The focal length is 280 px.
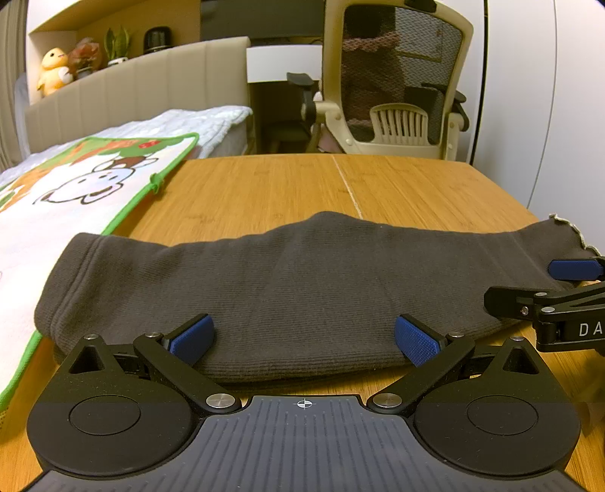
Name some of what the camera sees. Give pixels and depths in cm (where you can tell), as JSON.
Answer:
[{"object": "wooden table", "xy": [287, 189], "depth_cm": 35.2}, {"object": "dark grey ribbed garment", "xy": [302, 280], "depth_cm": 16.9}, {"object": "beige mesh office chair", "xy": [396, 87]}]

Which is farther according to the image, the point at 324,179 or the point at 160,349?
the point at 324,179

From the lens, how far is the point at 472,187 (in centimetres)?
39.4

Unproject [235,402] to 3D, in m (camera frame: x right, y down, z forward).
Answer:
(-0.017, 0.037, 0.062)

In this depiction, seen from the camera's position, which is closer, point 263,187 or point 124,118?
point 263,187

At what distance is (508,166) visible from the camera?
0.811 metres

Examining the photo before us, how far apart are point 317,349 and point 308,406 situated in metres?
0.076

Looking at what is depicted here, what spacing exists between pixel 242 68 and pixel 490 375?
53.99 inches

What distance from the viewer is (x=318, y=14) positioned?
1.224m

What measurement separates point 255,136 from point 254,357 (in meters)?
1.380

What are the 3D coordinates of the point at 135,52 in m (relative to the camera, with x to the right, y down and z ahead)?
(-1.126, -1.327, 1.340)

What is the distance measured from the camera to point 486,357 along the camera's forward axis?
79 millimetres

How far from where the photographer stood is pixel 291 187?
0.358 meters

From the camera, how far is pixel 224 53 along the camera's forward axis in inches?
40.85

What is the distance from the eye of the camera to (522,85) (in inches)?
25.12

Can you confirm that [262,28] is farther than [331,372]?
Yes

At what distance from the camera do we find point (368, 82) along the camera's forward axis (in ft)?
2.281

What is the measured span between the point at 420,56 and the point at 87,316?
89.5 centimetres
